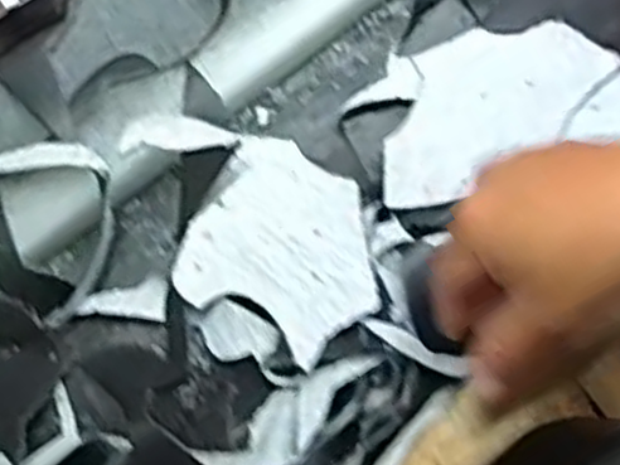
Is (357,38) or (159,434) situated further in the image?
(357,38)

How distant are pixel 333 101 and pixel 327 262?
0.105 m

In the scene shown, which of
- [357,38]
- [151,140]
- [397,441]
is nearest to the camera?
[397,441]

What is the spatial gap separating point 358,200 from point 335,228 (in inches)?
0.75

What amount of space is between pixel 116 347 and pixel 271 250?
0.319 ft

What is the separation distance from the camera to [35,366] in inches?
19.85

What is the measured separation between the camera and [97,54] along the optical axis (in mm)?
510

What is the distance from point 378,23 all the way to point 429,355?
0.206 metres

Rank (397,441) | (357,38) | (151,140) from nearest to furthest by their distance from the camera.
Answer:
(397,441) → (151,140) → (357,38)

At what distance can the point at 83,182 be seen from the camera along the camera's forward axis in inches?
19.23

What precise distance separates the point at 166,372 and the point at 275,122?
15.4 cm

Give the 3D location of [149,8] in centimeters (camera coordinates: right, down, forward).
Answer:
(-8.6, -12.0, 51.4)

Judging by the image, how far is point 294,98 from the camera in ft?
1.765

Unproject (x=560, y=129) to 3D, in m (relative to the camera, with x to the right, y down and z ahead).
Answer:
(0.135, -0.055, 0.498)

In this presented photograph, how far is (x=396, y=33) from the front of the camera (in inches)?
21.39

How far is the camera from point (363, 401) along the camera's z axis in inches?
18.09

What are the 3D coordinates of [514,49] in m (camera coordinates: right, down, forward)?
(0.116, -0.103, 0.526)

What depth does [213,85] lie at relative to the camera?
50.3cm

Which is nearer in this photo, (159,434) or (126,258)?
(159,434)

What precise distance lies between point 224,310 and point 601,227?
8.39 inches

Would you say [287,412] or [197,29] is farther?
[197,29]

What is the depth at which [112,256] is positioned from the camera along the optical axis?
1.702 ft

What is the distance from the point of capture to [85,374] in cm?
50.1
